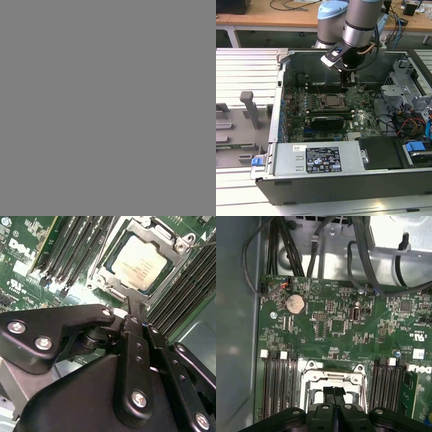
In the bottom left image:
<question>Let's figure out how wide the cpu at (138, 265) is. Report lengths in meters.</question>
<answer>0.044 meters</answer>
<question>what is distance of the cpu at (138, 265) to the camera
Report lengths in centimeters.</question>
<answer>18.2 centimeters</answer>
